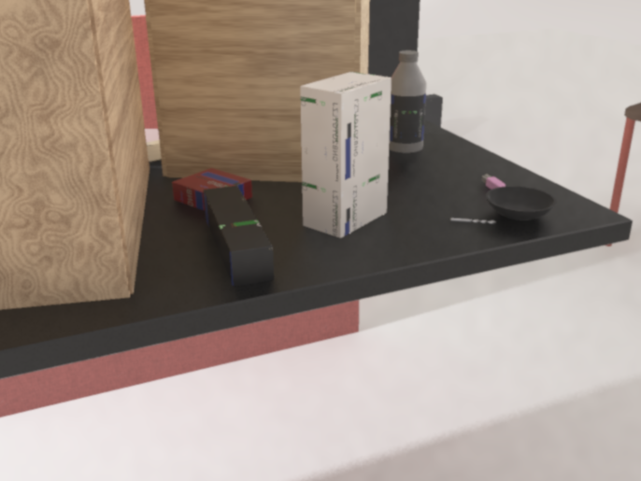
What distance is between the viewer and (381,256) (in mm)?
778

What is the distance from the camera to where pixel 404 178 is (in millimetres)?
1004

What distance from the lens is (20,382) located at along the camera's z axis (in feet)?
4.94

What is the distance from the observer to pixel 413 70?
3.507ft

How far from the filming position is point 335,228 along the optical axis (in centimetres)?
82.1

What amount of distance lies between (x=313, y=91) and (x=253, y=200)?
8.47 inches

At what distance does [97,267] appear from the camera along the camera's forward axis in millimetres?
679

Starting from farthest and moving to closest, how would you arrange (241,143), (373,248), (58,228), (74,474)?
(74,474) > (241,143) > (373,248) > (58,228)

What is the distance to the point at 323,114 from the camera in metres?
0.77

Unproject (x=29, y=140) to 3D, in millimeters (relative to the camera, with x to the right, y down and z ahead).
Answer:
(-263, -90, 615)

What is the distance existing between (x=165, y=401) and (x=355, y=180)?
0.96 metres

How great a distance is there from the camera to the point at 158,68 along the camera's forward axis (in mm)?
948

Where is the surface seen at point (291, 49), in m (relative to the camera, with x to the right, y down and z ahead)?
(-0.039, -0.256, 0.915)

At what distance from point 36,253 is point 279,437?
35.97 inches

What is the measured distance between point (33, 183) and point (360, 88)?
36.1 centimetres

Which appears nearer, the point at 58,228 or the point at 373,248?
the point at 58,228

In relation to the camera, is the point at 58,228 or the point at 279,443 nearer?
the point at 58,228
